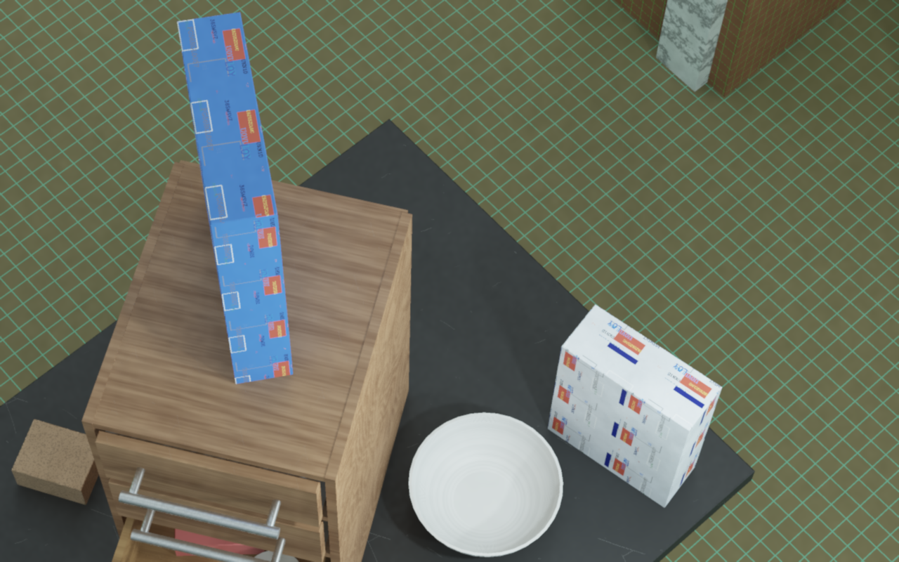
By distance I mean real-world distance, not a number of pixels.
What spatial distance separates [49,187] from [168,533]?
1413 millimetres

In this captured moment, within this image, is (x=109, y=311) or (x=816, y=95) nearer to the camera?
(x=109, y=311)

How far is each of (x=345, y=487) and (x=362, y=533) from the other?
0.252m

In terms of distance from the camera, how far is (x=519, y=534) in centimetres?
219.7

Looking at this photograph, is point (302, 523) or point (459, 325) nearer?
point (302, 523)

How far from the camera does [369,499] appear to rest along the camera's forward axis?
213.8 cm

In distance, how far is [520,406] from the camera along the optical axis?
2.286 m

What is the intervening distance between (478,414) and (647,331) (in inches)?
43.35

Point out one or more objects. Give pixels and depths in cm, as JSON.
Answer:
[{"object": "bowl", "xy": [485, 485], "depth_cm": 223.6}]

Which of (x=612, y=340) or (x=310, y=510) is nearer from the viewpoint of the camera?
(x=310, y=510)

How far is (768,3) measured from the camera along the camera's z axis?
332.3 cm

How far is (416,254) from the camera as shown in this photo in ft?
7.792

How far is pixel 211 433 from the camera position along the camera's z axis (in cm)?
182.9

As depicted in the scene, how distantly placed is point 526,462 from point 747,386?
3.548ft

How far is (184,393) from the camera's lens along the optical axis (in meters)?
1.846

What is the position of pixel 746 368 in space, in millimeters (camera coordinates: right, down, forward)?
(478, 141, 3257)

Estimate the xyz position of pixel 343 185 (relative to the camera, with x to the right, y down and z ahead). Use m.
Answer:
(-0.126, -0.114, 2.417)

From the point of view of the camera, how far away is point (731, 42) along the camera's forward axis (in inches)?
132.74
